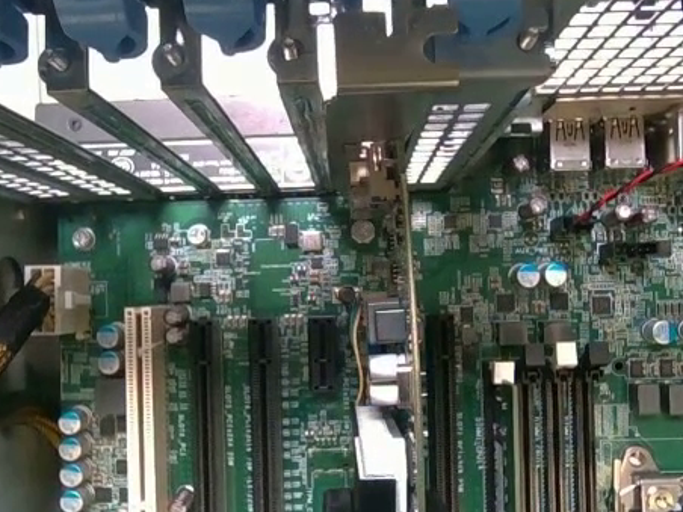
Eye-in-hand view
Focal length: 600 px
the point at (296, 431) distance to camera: 8 in.
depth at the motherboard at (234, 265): 8 in.
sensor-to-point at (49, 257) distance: 9 in.
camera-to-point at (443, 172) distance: 7 in.
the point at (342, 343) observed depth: 8 in.
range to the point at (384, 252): 8 in.
